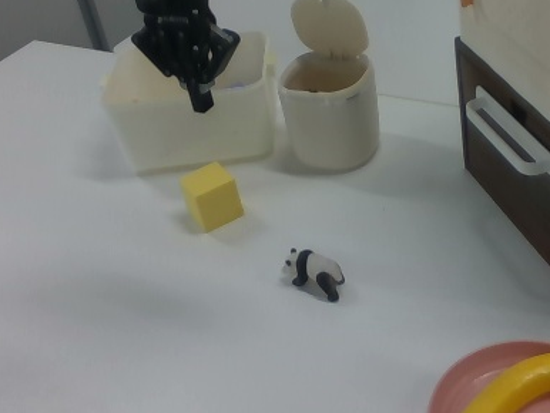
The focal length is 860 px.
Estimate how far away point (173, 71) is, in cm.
93.5
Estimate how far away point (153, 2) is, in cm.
85.6
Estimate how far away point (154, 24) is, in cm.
90.8
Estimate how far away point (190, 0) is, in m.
0.86
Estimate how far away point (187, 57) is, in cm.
90.4
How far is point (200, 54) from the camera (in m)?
0.92
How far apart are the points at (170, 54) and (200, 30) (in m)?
0.05
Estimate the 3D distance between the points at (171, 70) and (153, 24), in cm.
5.4
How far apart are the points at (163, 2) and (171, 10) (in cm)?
1.2
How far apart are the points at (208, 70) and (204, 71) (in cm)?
0.7
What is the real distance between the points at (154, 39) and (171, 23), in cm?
4.4
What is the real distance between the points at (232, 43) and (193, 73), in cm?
6.2
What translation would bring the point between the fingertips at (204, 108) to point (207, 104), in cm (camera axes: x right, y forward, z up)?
0.6, -1.6, 0.4
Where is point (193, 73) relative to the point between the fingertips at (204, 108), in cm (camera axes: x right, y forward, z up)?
-0.5, -4.0, 3.6
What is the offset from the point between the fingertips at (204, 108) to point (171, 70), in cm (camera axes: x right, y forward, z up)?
-3.1, -2.6, 4.1
